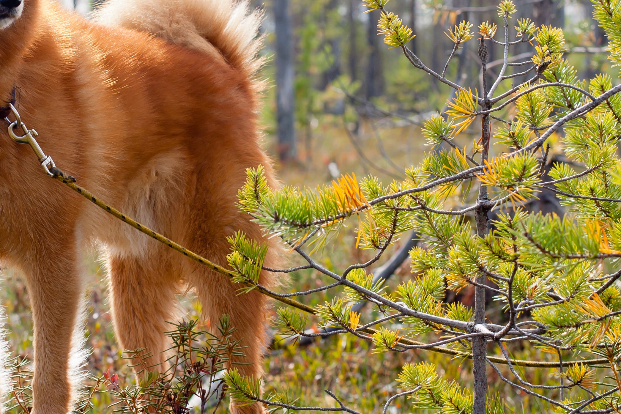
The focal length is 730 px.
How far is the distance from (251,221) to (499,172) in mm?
1320

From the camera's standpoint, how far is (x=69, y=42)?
2.49 meters

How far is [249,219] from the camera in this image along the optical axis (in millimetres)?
2679

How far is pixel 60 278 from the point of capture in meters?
2.26

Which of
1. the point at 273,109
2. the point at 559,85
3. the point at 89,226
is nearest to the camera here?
the point at 559,85

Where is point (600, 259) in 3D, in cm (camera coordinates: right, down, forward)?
(54, 10, 150)

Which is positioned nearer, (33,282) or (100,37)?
(33,282)

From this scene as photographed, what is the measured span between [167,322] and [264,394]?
2.45 feet

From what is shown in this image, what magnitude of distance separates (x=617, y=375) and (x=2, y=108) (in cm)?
185

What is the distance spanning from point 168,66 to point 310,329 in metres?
1.25

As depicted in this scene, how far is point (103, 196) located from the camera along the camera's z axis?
8.22 feet

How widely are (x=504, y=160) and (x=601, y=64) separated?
26.7 ft

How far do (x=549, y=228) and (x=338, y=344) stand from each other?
8.94ft

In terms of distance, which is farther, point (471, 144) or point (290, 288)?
point (290, 288)

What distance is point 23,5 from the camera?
225cm

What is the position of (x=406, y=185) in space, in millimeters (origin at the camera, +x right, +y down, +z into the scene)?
(220, -52, 1760)

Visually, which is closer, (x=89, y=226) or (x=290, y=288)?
(x=89, y=226)

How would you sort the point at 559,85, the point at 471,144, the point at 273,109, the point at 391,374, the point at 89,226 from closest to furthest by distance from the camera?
the point at 559,85 < the point at 471,144 < the point at 89,226 < the point at 391,374 < the point at 273,109

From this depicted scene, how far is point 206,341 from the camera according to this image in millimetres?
2223

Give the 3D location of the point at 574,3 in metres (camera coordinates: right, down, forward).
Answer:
(1.59, -1.25, 4.64)

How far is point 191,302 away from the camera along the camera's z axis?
4602 millimetres

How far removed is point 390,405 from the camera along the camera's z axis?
3758 millimetres

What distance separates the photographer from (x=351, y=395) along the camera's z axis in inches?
149
